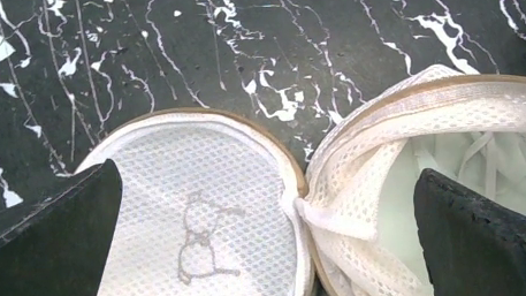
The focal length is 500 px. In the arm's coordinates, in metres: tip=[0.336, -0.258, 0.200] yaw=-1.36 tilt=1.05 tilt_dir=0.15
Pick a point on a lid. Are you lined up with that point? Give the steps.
Lid: pixel (206, 281)
Spot straight below the gripper: (241, 191)
Error right in the image ≈ -0.021 m
Error up in the image ≈ -0.055 m
Image right, in the arm's axes = (cos(yaw), sin(yaw)) = (cos(-1.36), sin(-1.36)) = (0.209, -0.978)
Image up, in the arm's axes = (-sin(yaw), cos(yaw)) = (0.978, 0.209)
Move = error right × image right + error up × image up = -0.021 × (0.209, -0.978) + (-0.055) × (0.978, 0.209) = (-0.058, 0.009) m
Target = tip + move = (0.336, -0.258) + (-0.058, 0.009) = (0.278, -0.249) m
Distance to move = √((-0.058)² + 0.009²) = 0.059 m
Lined up (within 0.02 m)? 0.059 ≥ 0.02, so no
